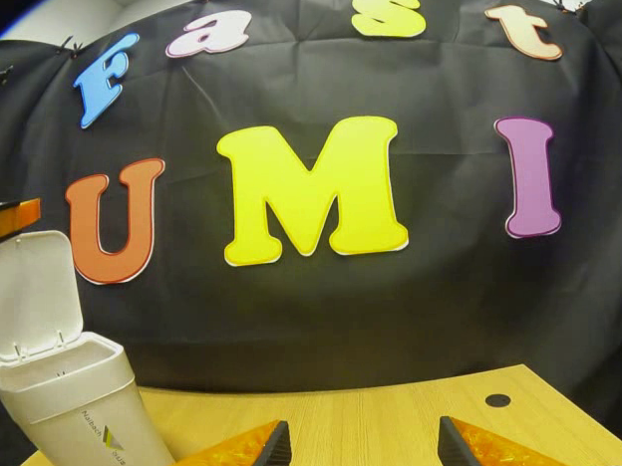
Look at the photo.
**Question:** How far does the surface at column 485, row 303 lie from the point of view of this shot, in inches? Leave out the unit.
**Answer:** 23.7

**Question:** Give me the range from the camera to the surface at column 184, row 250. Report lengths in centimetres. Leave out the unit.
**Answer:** 65.3

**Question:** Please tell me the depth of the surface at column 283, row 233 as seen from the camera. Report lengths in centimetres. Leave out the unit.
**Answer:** 62.9

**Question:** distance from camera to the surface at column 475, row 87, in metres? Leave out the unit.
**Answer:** 0.630

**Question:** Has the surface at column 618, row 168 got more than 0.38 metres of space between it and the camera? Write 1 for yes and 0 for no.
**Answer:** 1

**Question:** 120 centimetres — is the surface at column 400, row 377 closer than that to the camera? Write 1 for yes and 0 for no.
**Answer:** 1

